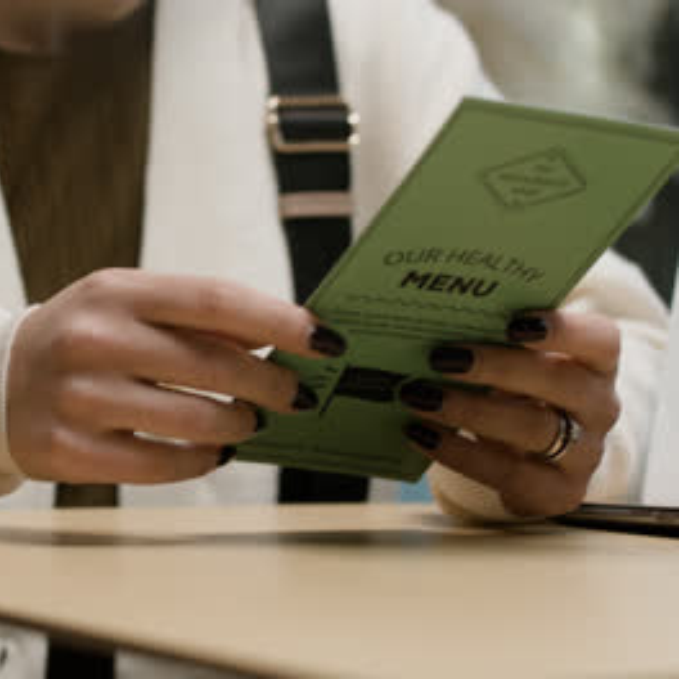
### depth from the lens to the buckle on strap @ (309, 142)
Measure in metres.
1.166 metres

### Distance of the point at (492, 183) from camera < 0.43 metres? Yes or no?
no

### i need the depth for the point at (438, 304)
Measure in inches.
30.0 inches

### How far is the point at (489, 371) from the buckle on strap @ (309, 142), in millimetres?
385 millimetres

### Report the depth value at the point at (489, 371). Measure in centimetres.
79.7 centimetres

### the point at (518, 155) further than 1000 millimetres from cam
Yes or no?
no

